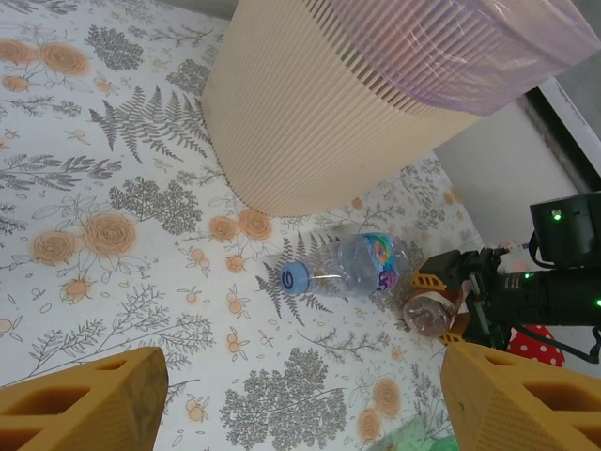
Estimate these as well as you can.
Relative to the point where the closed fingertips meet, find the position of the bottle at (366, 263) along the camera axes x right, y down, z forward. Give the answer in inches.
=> 3.0, 0.3, 12.4
